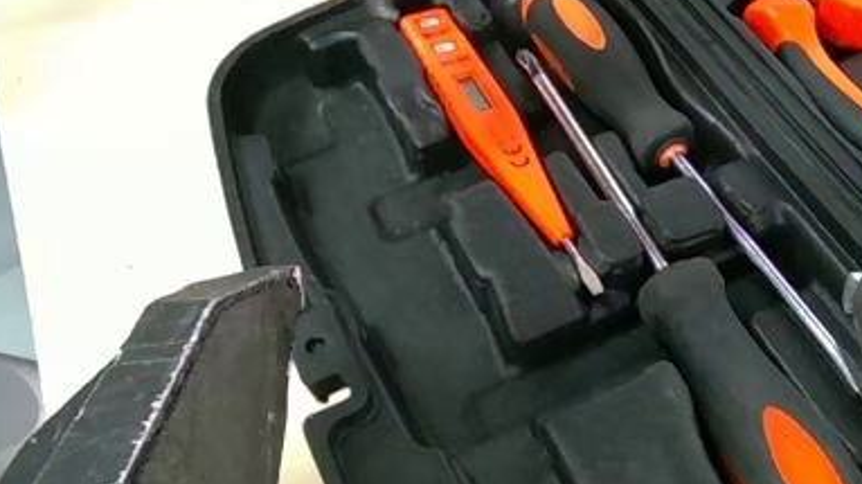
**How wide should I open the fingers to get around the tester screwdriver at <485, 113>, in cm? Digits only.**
1.7

